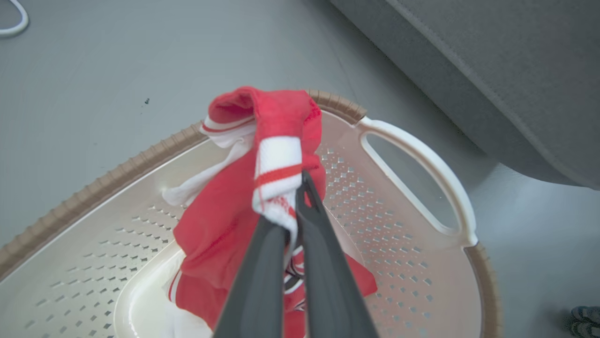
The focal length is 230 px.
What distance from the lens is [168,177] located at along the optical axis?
0.159 meters

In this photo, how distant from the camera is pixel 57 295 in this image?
148 millimetres

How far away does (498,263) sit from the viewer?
1.051 feet

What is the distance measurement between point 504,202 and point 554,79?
234mm

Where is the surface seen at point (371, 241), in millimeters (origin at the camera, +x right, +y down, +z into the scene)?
(73, 81, 234)

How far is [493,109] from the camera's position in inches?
9.81

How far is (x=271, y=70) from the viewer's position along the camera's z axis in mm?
358

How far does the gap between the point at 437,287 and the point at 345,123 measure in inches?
5.62

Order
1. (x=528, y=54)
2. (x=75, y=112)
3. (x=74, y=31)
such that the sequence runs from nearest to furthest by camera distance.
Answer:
(x=528, y=54) < (x=75, y=112) < (x=74, y=31)

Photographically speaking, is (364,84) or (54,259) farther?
(364,84)

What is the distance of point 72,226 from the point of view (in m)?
0.127

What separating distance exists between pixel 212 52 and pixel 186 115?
11.2 cm

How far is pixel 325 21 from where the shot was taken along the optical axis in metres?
0.409

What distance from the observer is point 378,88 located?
385mm

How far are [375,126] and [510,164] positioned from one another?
0.266 metres

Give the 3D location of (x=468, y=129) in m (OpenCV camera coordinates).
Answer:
(0.227, -0.044, 0.304)

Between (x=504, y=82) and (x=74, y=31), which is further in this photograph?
(x=74, y=31)

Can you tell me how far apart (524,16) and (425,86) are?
132mm

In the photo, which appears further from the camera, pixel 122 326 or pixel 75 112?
pixel 75 112

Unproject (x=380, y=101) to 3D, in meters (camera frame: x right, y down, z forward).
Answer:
(0.133, -0.101, 0.377)

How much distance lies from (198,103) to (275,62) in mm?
136

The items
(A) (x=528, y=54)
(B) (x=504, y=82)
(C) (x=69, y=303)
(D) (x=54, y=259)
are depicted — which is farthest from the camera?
(B) (x=504, y=82)

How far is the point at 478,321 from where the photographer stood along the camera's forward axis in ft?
0.454
